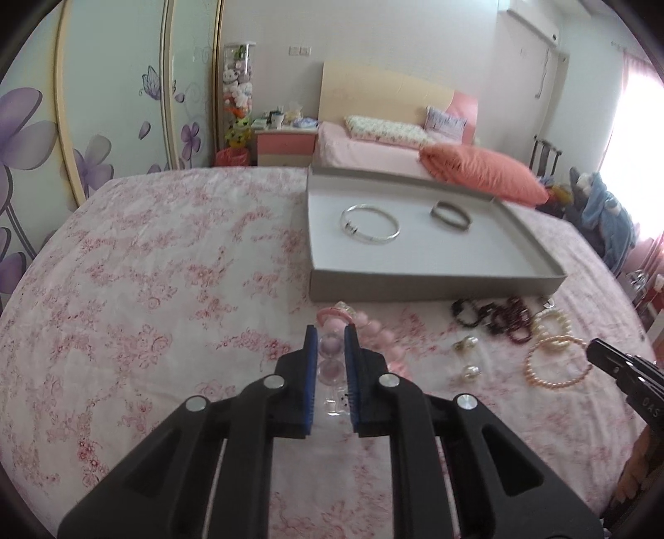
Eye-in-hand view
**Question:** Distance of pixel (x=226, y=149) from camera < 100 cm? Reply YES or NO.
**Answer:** NO

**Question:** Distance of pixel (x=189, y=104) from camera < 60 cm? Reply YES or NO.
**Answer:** NO

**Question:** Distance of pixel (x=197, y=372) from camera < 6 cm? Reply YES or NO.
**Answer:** NO

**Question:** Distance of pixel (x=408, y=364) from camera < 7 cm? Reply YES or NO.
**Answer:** NO

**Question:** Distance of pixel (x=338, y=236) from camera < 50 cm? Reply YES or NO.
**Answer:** YES

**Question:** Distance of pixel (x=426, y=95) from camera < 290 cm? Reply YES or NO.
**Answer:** YES

